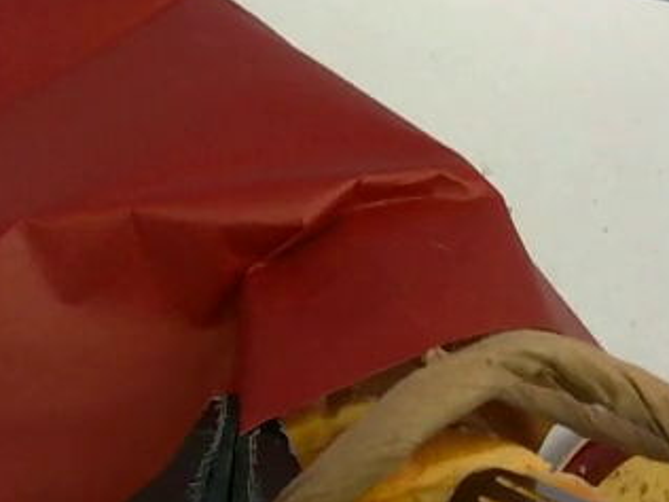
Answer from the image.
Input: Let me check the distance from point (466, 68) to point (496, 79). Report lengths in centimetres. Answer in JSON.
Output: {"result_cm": 2.2}
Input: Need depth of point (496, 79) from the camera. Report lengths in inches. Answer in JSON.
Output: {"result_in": 21.8}
